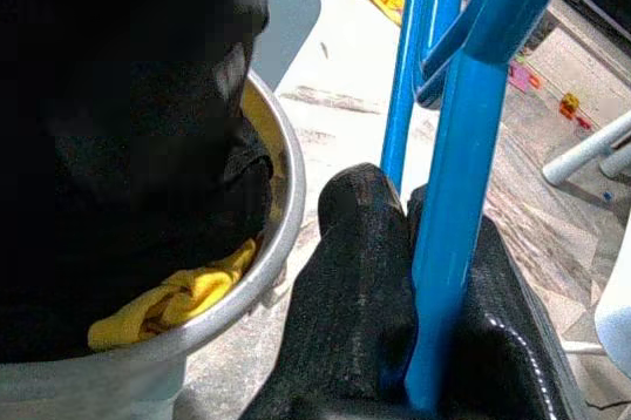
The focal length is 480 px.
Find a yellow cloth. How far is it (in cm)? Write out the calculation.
Location: (187, 292)
Edge pixels: (89, 347), (252, 258)
Apparent size = sqrt((252 - 89)**2 + (347 - 258)**2) = 186 px
Real size ~ 9.5 cm
Depth = focal length * real size / apparent size = 480 * 9.5 / 186 = 24.5 cm
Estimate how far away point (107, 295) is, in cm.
23.4
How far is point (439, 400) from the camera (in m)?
0.062
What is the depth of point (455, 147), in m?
0.061
